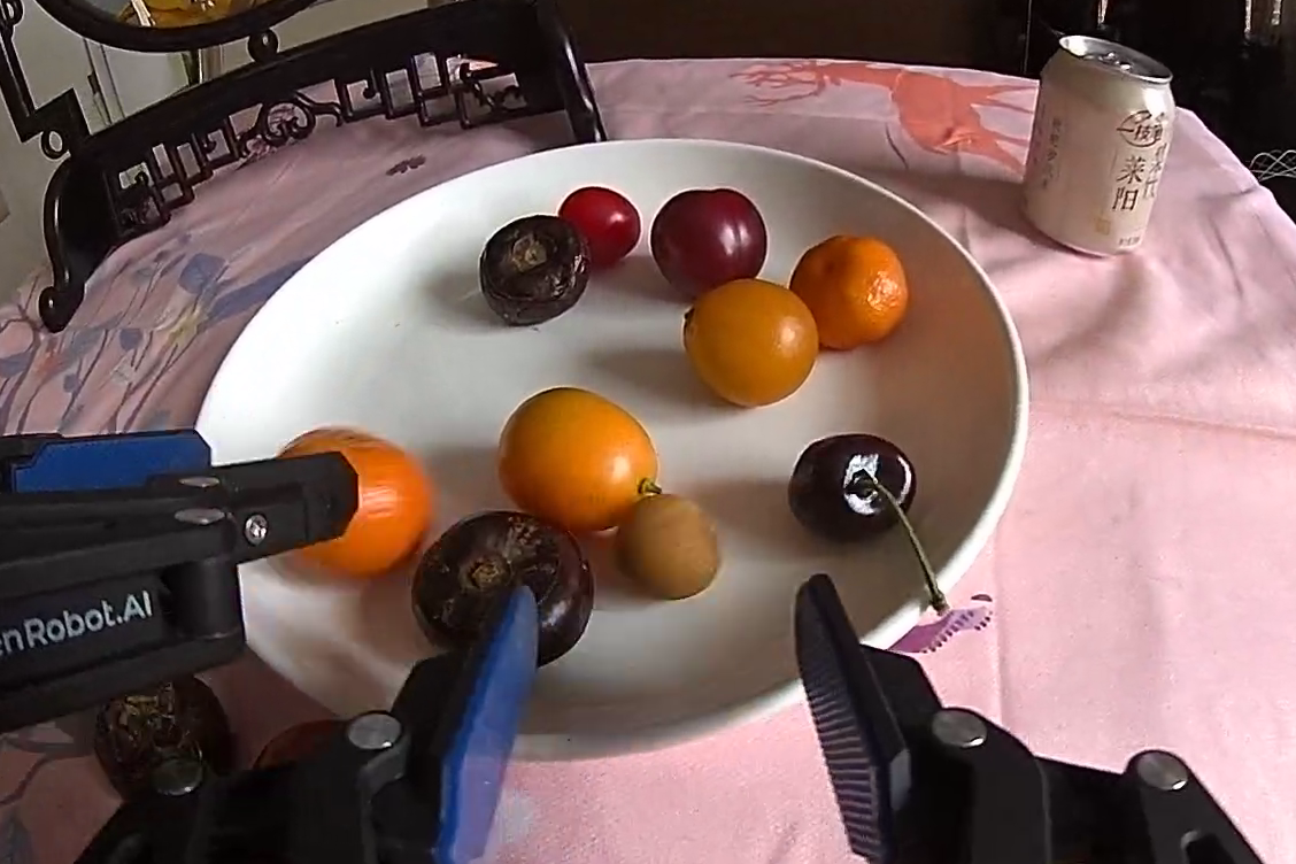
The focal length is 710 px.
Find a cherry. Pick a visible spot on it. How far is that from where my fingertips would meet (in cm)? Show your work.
Where the fingertips would meet: at (677, 612), depth ≈ 12.9 cm
Cherry: at (607, 218), depth ≈ 25.7 cm
Forward = object depth - fingertip depth = 25.7 - 12.9 = 12.8 cm
Right of the fingertips ≈ -2.5 cm
Down from the fingertips ≈ -11.0 cm
Distance = √(forward² + right² + down²) = √(12.8² + (-2.5)² + (-11.0)²) = 17.1 cm
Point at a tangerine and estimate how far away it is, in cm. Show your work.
Location: (855, 286)
Edge pixels: (827, 239), (880, 339)
Size in pixels = √((880 - 827)² + (339 - 239)²) = 113 px
True size ≈ 3.6 cm
Distance from the camera = focal length · true size / size in pixels = 710 · 3.6 / 113 = 22.6 cm
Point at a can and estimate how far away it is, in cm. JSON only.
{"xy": [1104, 99], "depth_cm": 22.7}
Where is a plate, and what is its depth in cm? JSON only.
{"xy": [383, 338], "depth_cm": 25.4}
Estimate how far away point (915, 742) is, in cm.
7.5
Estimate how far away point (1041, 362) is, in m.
0.221
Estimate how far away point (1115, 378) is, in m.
0.209
